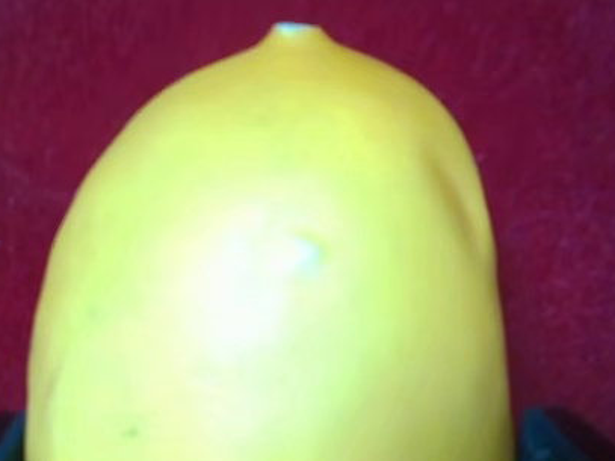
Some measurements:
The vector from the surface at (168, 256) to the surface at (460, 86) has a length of 91 millimetres.
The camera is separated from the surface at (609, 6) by 170 millimetres.
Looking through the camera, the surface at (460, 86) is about 168 millimetres away.
